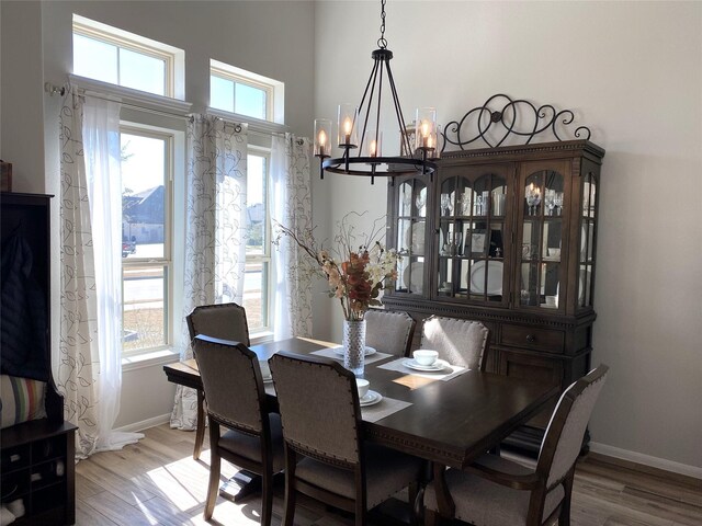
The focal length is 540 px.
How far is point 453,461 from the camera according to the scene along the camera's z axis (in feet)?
6.28

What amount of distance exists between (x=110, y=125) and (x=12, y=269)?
4.14 ft

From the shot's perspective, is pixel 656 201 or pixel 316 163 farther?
pixel 316 163

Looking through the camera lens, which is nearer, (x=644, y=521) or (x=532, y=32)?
(x=644, y=521)

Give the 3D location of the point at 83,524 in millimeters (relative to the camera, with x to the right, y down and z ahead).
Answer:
(-1348, 1321, 2727)

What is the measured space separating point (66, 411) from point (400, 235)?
8.66ft

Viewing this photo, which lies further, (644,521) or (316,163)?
(316,163)

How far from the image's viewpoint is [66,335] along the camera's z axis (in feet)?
11.1

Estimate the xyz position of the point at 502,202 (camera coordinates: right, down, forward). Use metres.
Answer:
(1.05, -0.42, 3.74)

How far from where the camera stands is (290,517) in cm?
239

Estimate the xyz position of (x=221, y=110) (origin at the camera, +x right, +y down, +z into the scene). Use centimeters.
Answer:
(-103, -122, 430)

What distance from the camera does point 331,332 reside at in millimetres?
5367

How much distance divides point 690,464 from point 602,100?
2.43 meters

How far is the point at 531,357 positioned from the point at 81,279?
2.97 m

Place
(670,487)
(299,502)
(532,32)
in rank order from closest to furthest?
(299,502), (670,487), (532,32)

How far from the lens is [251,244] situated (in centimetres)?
480

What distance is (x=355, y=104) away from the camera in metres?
4.91

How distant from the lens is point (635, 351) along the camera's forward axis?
11.8 feet

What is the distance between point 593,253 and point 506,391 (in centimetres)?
157

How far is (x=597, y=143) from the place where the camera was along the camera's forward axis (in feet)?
12.1

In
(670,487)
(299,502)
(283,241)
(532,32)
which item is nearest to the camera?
(299,502)

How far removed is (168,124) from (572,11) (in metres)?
2.97

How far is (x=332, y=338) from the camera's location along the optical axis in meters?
5.33
